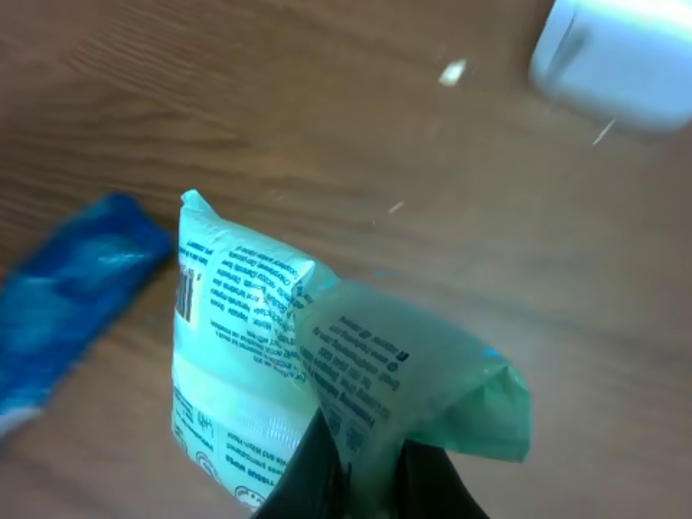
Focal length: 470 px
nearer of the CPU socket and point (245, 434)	no CPU socket in view
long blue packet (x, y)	(36, 346)
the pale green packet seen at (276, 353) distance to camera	10.1 cm
